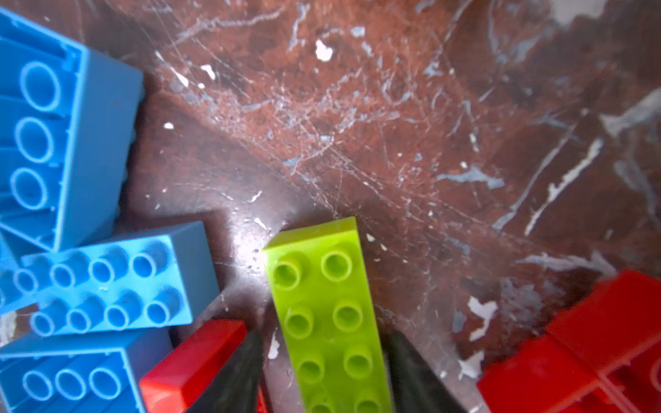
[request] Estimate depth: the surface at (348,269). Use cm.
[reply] 7.0 centimeters.
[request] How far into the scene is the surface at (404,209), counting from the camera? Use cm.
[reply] 8.7 centimeters.
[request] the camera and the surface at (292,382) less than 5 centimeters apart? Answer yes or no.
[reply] No.
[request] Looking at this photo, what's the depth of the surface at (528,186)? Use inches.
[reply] 3.2 inches.
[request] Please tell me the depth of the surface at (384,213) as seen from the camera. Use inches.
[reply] 3.5 inches.
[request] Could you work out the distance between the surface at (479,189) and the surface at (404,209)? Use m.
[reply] 0.027 meters.
